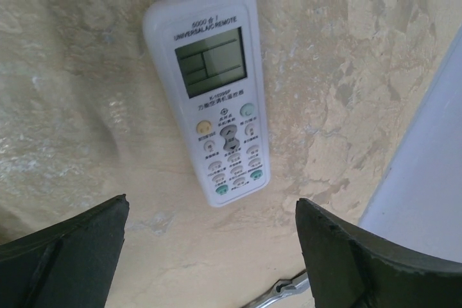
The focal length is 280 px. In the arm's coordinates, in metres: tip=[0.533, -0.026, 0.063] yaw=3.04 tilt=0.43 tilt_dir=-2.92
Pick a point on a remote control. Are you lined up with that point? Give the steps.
Remote control: at (210, 103)
Going straight down, the gripper lands at: (197, 173)
Offset right in the image ≈ 0.008 m
Offset up in the image ≈ 0.046 m
Image right, in the arm's axes = (cos(yaw), sin(yaw)) = (cos(3.04), sin(3.04)) = (-0.995, 0.101)
Image up, in the arm's axes = (-sin(yaw), cos(yaw)) = (-0.101, -0.995)
Move = offset right × image right + offset up × image up = 0.008 × (-0.995, 0.101) + 0.046 × (-0.101, -0.995) = (-0.013, -0.045) m
Target = tip + move = (0.533, -0.026) + (-0.013, -0.045) = (0.520, -0.071) m
Length of the move = √((-0.013)² + (-0.045)²) = 0.047 m
Lined up (within 0.02 m)? 0.047 ≥ 0.02, so no
